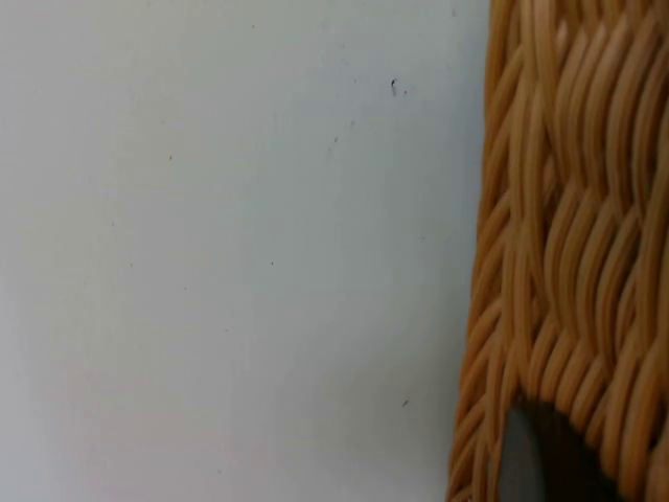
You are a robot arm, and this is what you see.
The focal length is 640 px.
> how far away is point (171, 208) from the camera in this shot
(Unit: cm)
18.8
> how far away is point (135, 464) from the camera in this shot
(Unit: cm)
19.9
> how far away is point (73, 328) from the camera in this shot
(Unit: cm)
18.0
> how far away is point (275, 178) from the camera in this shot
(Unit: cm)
20.4
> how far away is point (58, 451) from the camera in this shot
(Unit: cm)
18.5
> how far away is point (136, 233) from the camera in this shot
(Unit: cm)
18.4
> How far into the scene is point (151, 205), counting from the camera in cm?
18.5
